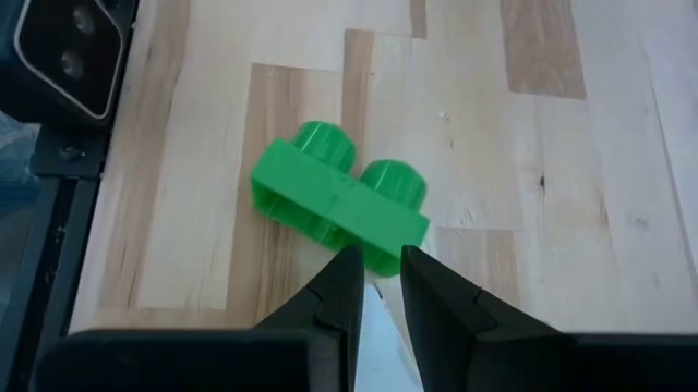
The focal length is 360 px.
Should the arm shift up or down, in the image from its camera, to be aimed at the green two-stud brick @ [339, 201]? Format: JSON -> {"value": "up"}
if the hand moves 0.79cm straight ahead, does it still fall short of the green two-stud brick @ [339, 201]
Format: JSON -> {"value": true}
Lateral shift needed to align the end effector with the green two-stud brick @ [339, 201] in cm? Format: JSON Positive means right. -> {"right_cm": -1.4}
